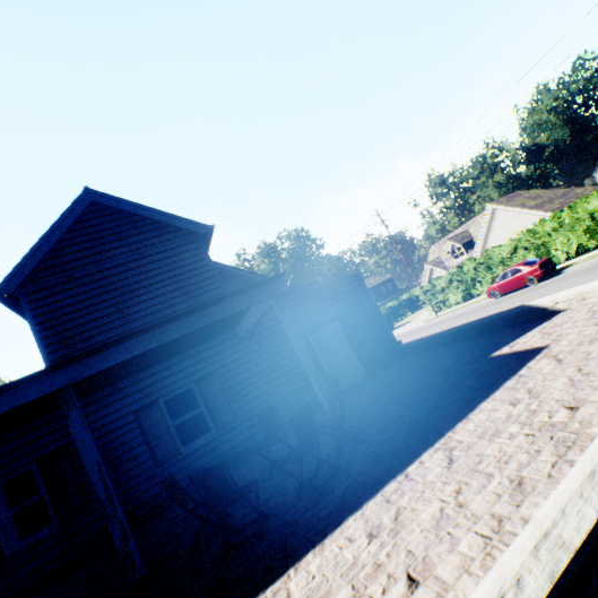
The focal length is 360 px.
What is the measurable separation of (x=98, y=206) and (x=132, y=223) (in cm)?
112

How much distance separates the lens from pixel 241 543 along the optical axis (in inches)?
197

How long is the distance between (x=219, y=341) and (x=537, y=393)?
357 inches

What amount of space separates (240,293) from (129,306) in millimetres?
5752

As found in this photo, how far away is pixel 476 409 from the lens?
5102 millimetres

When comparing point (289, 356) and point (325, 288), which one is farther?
point (325, 288)

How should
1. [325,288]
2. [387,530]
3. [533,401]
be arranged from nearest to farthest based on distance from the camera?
[387,530] < [533,401] < [325,288]

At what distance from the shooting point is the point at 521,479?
3.18 m

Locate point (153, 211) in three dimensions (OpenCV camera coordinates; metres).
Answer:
(-4.63, -2.79, 11.68)

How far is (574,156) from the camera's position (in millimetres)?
73412

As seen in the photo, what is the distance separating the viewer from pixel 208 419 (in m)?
11.0

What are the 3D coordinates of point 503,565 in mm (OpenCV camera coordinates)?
(1134, 1473, 2021)

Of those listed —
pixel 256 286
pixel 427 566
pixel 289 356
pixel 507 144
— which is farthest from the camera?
pixel 507 144

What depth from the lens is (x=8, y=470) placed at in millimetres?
9351

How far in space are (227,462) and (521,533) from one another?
32.1 feet

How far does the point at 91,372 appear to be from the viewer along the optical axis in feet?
19.5

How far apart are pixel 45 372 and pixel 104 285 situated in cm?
598

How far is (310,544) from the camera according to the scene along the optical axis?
163 inches

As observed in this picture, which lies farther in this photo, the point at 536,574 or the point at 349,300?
the point at 349,300

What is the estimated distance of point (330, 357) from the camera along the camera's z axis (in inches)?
495

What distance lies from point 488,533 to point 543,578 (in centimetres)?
102

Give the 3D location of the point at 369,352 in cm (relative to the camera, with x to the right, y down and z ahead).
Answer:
(258, 193, 1324)

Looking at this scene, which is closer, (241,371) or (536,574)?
(536,574)
